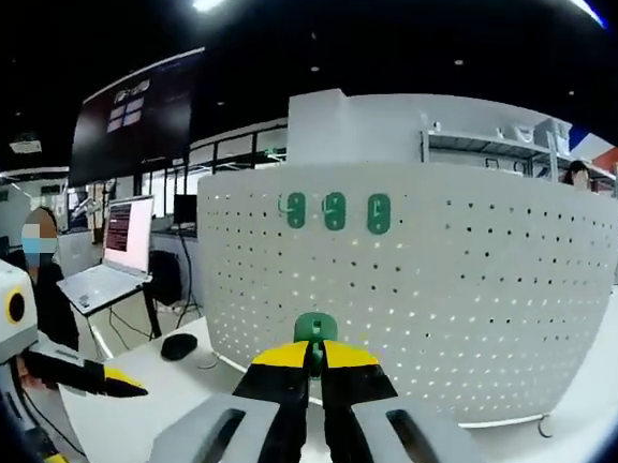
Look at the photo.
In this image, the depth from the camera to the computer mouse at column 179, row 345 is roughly 40.8cm.
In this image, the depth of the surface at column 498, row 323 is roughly 18.0cm.
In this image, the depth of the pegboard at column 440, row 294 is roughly 21.4cm.
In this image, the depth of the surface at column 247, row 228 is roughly 32.9cm.
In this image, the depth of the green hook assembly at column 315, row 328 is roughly 12.1cm.
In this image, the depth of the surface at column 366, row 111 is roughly 252.3cm.
